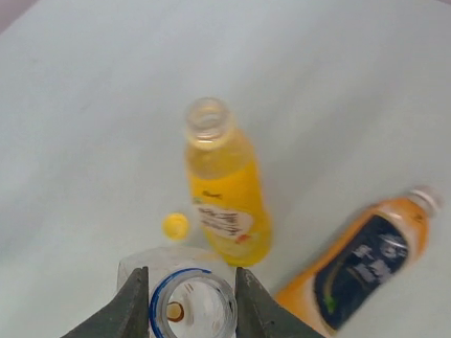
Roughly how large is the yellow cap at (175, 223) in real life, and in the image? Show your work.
Physical size ≈ 3.1 cm
Edge pixels: (175, 212), (175, 240)
Apparent size = 240 - 212 = 28 px
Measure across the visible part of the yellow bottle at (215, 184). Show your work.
Physical size ≈ 5.1 cm
Edge pixels: (191, 190), (259, 174)
Apparent size = sqrt((259 - 191)^2 + (190 - 174)^2) = 70 px
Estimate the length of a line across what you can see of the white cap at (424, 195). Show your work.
Physical size ≈ 2.8 cm
Edge pixels: (416, 187), (438, 210)
Apparent size = sqrt((438 - 416)^2 + (210 - 187)^2) = 32 px
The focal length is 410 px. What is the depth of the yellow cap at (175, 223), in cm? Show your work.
Distance = focal length * physical size / apparent size = 410 * 3.1 / 28 = 45.4 cm
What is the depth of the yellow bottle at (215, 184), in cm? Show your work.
Distance = focal length * physical size / apparent size = 410 * 5.1 / 70 = 29.9 cm
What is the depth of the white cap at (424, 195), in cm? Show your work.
Distance = focal length * physical size / apparent size = 410 * 2.8 / 32 = 35.9 cm
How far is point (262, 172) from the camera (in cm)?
46.9
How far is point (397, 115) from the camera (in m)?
0.46
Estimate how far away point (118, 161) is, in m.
0.52
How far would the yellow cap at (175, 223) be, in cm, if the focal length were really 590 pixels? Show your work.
Distance = focal length * physical size / apparent size = 590 * 3.1 / 28 = 65.3 cm
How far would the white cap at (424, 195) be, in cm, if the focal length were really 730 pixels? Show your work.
Distance = focal length * physical size / apparent size = 730 * 2.8 / 32 = 63.9 cm
